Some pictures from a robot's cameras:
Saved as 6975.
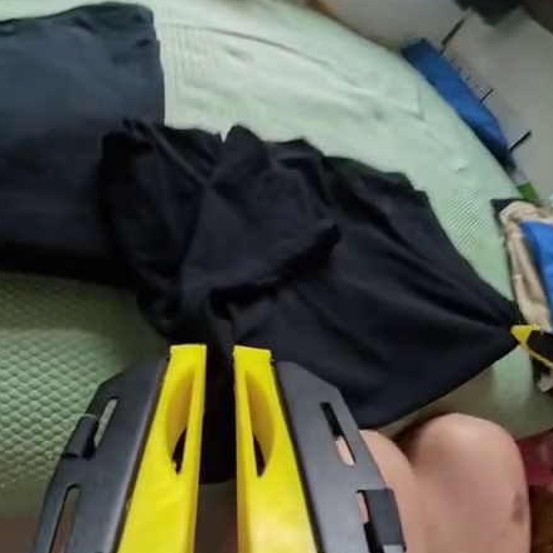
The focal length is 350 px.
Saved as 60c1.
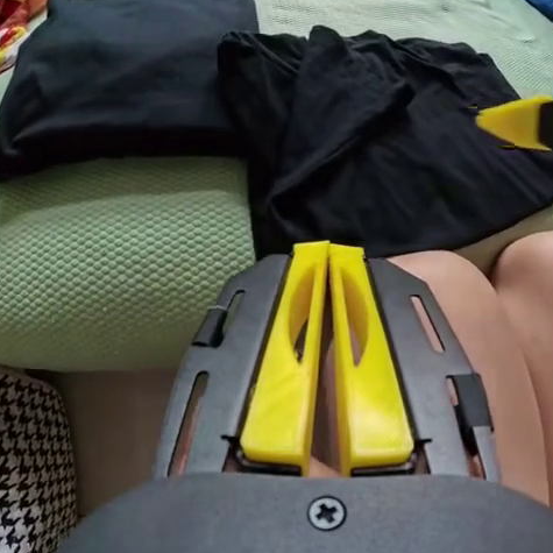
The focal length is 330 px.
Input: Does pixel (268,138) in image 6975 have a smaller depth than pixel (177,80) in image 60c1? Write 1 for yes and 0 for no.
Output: 0
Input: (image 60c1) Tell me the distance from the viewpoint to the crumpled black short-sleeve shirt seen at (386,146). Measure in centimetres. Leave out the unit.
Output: 33.5
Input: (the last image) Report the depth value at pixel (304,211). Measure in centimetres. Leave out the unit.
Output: 30.6
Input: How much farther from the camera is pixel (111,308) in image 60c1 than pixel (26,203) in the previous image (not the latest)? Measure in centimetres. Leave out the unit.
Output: 6.8
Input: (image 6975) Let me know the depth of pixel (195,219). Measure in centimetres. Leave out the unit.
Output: 29.3
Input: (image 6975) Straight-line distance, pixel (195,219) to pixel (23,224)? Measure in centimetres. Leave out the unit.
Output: 13.6
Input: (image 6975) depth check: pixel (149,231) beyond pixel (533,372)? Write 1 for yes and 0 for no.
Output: 0
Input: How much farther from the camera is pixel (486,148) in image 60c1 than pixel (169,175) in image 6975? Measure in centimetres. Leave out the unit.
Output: 7.2
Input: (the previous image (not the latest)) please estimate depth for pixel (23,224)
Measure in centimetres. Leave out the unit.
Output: 20.4
